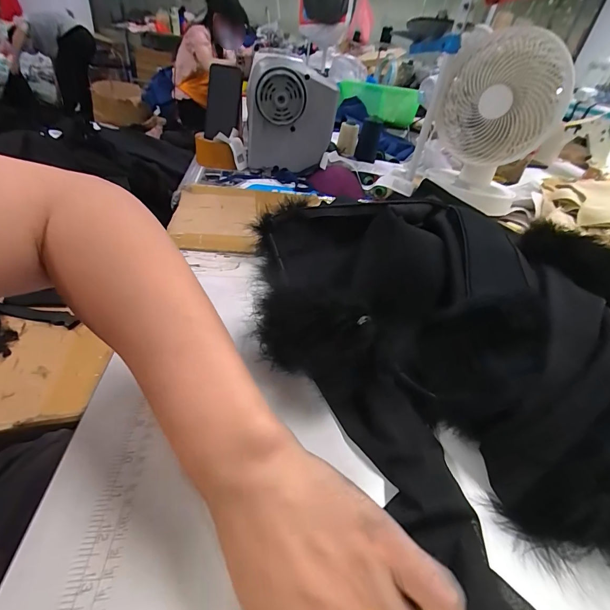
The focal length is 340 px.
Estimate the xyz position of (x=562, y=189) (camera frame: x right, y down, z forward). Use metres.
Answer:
(0.564, -0.255, 0.749)

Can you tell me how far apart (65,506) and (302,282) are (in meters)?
0.33

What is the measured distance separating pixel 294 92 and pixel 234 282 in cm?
45.3

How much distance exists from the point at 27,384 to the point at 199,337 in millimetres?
424

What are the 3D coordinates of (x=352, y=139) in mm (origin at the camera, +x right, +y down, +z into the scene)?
(121, -427, 878)

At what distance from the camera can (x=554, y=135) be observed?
1.16 metres

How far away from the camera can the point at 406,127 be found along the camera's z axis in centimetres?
145.1

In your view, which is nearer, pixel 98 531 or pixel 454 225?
pixel 98 531

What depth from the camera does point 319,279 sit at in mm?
468

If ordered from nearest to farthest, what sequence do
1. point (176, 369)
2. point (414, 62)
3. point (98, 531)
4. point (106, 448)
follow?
point (176, 369), point (98, 531), point (106, 448), point (414, 62)

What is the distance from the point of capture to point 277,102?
26.18 inches

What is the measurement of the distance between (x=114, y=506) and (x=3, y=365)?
40.7cm

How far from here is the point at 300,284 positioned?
1.552ft

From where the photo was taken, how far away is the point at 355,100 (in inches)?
48.94

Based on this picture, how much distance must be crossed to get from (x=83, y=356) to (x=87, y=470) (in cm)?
32.3

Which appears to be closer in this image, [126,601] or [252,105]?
[126,601]

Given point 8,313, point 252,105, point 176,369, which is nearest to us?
point 176,369

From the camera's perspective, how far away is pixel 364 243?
17.37 inches

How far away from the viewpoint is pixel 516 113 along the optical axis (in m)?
0.61

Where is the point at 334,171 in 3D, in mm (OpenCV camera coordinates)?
(66, -305, 773)

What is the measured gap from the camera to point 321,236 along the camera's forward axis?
48.1cm

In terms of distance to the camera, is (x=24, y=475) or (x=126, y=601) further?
(x=24, y=475)

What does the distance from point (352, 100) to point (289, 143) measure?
0.69 meters
